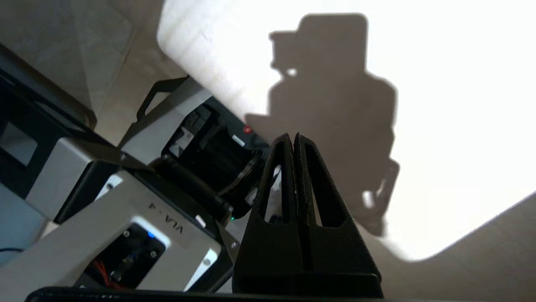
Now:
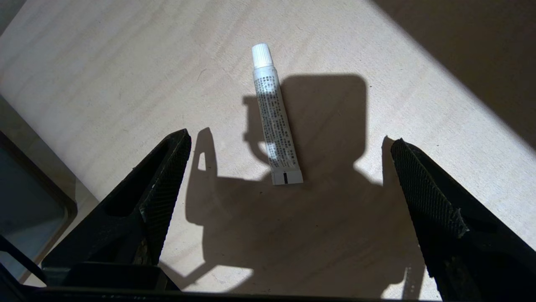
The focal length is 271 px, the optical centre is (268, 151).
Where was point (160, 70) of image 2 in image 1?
out of view
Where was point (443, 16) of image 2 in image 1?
out of view
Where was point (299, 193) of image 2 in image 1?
out of view
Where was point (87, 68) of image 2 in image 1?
out of view
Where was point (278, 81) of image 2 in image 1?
out of view
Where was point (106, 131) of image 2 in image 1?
out of view
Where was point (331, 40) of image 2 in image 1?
out of view
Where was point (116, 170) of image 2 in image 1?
out of view
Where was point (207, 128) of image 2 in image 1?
out of view
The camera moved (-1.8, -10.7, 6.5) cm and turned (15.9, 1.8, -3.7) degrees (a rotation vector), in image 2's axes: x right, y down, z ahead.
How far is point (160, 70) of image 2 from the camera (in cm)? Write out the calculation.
In image 1: out of view, so can't triangulate
Estimated depth ≈ 16.0 cm
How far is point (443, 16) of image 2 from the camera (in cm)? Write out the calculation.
In image 1: out of view, so can't triangulate
Estimated depth ≈ 13.4 cm
